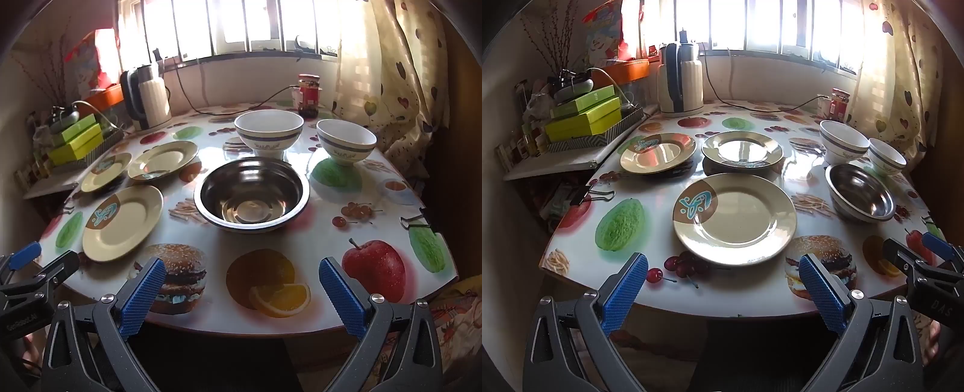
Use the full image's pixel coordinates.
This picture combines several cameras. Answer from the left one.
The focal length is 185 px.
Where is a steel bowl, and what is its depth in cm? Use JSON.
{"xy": [251, 196], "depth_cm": 24.0}
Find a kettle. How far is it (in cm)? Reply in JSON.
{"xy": [149, 98], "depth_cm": 46.4}
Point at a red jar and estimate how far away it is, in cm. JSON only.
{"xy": [309, 95], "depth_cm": 44.5}
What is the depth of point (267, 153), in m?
0.280
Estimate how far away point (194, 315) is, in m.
0.140
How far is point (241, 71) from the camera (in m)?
0.594
